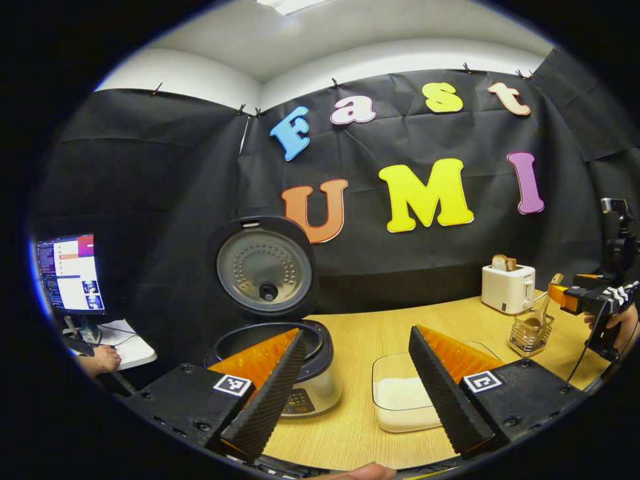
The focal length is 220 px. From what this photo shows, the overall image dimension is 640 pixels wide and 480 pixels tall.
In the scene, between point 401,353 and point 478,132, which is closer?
point 401,353

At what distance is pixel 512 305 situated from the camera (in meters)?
0.375

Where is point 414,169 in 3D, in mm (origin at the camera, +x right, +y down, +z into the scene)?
(335, -300, 679)

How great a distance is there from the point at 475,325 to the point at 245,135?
1.430 meters

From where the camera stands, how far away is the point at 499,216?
0.542 meters

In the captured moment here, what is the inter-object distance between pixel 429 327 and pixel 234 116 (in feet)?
4.827

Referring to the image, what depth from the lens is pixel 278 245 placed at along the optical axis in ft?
1.253

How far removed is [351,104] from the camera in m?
0.804

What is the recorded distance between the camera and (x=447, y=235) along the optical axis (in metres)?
0.641

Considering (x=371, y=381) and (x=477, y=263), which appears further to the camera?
(x=477, y=263)

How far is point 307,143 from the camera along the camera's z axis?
2.951ft

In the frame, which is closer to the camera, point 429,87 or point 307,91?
point 429,87

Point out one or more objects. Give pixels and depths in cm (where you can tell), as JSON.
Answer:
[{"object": "wooden table", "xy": [368, 333], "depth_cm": 56.3}, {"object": "rice cooker", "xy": [307, 383], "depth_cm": 20.4}, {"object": "monitor", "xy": [67, 273]}, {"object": "wire chopstick holder", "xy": [531, 333]}, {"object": "white toaster", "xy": [507, 287], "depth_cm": 40.1}]

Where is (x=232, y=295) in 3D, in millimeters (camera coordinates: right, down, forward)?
(-183, 125, 394)

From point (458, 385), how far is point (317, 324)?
0.360 metres

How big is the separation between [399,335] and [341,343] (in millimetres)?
166

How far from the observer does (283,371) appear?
0.090 m

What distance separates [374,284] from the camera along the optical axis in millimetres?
757
